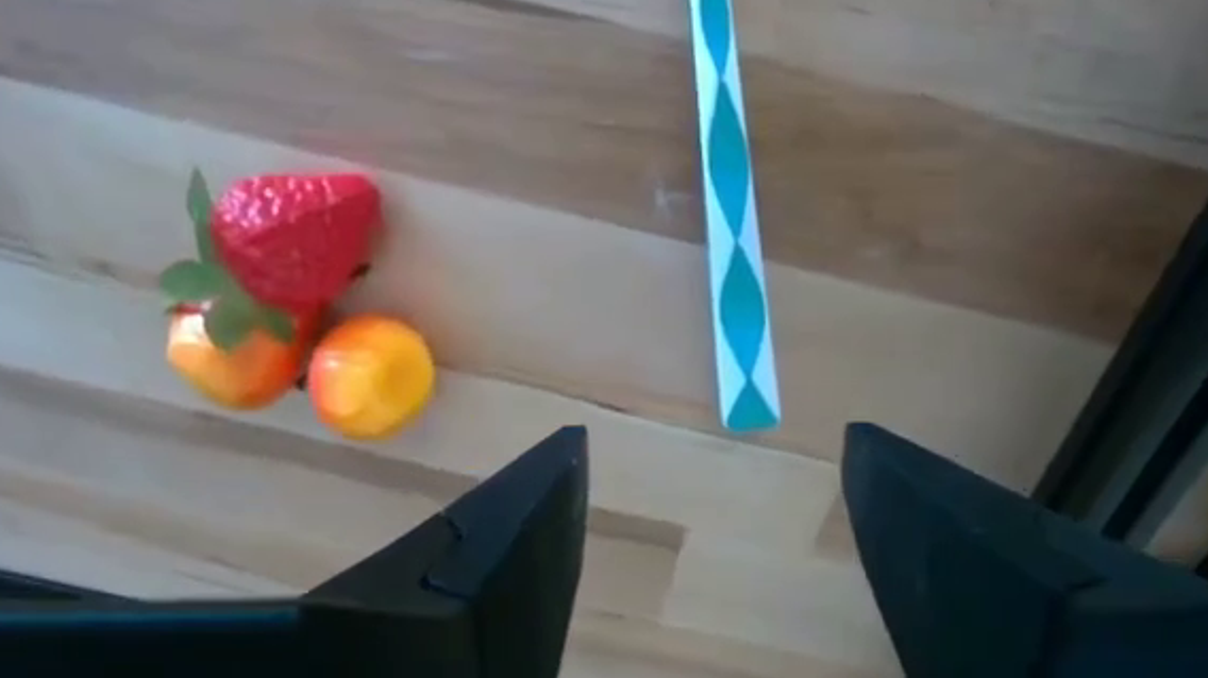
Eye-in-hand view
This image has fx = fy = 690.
Planning a pinch grasp on the fruit at 373,368: how wide is it? Tell me briefly.
=> In reality, the fruit at 373,368 is 2.9 centimeters wide.
Please determine how far apart the fruit at 373,368 and the teal-and-white striped strip at 745,362 are. Use a full sentence.
=> A string stretched from the fruit at 373,368 to the teal-and-white striped strip at 745,362 would measure 8.6 centimeters.
Where along the depth axis is the fruit at 373,368, counting from the camera? Tell me briefly.
=> The fruit at 373,368 is at a depth of 15.8 centimeters.
